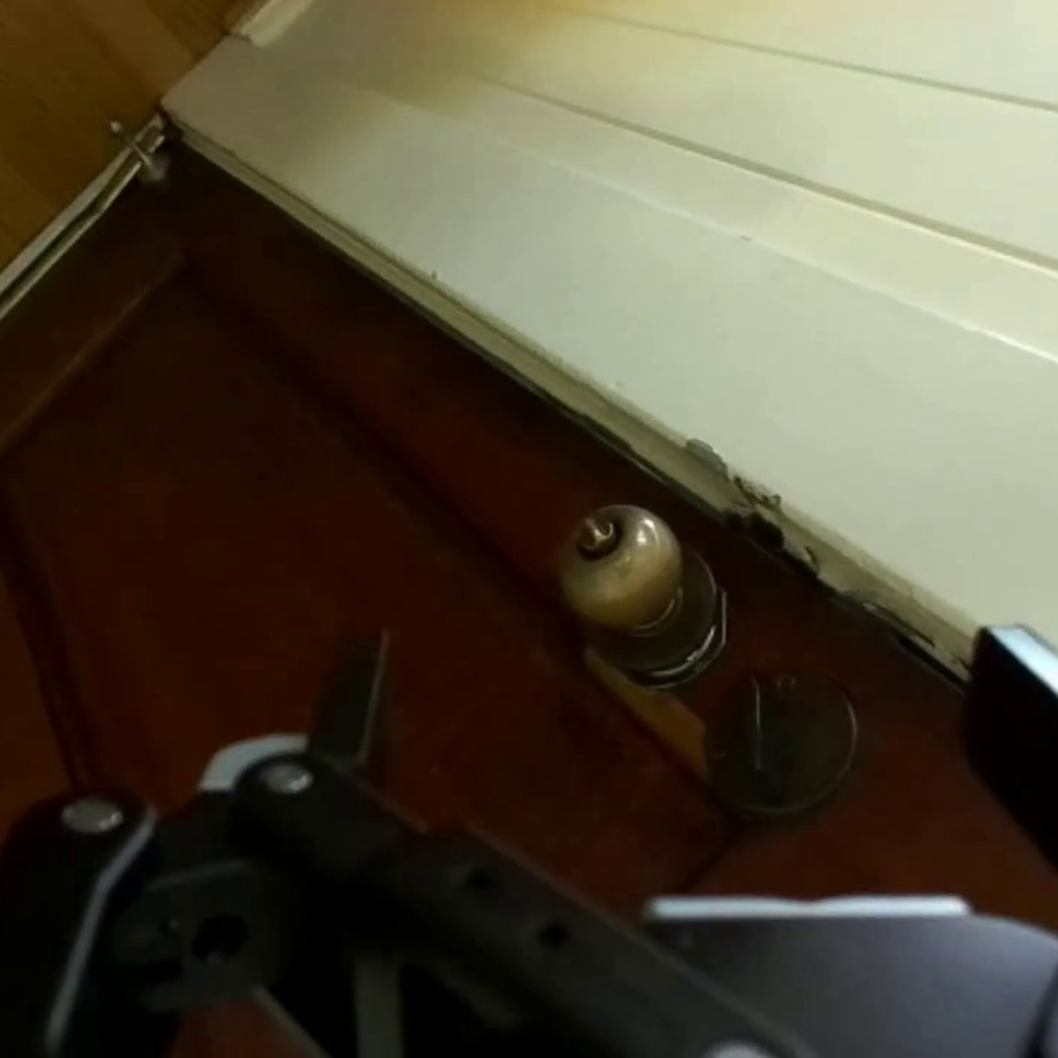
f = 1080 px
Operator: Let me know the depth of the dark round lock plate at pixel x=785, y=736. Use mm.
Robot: Around 434 mm.
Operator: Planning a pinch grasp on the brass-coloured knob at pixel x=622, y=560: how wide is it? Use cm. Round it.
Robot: Just about 5 cm.
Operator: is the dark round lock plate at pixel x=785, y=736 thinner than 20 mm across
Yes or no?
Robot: No
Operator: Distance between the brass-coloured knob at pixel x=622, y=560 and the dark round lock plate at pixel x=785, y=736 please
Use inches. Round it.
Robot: Estimated: 4 in.
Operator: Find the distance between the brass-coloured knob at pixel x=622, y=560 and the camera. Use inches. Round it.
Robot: Its depth is about 17 in.
